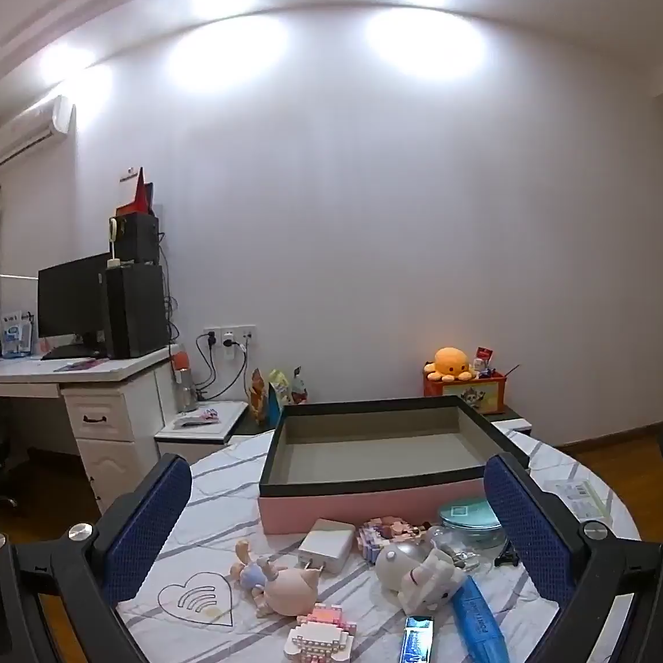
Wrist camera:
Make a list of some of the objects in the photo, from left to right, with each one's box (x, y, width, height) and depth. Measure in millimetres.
- black computer monitor: [37, 252, 73, 88], 1333 mm
- black computer tower: [102, 263, 67, 96], 1222 mm
- black computer tower: [114, 213, 45, 51], 1195 mm
- pink pig toy: [257, 557, 64, 59], 211 mm
- pink black open box: [259, 396, 270, 138], 454 mm
- small white box: [298, 519, 57, 55], 276 mm
- white dog figurine: [398, 549, 68, 67], 202 mm
- orange octopus plush: [424, 347, 52, 35], 1352 mm
- teal oval case: [438, 498, 64, 33], 287 mm

